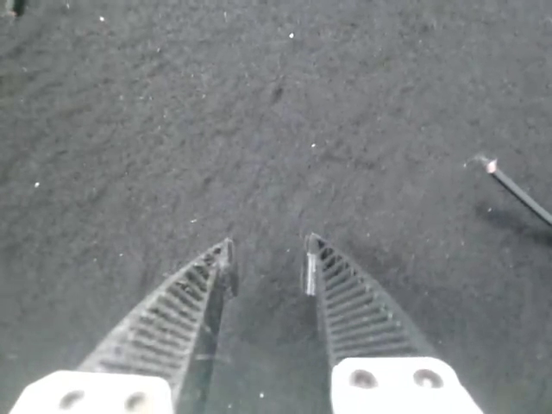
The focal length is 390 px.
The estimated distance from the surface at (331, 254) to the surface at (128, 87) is 10.1 centimeters.
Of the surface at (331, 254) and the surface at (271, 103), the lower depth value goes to the surface at (331, 254).
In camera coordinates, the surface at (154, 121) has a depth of 15.1 centimeters.
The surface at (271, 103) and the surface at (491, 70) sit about 8.9 centimeters from each other.
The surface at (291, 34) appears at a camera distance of 15.7 centimeters.
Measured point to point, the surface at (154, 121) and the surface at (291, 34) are 6.4 centimeters apart.
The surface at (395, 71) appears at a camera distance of 15.6 centimeters.
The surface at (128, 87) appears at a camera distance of 15.3 centimeters.
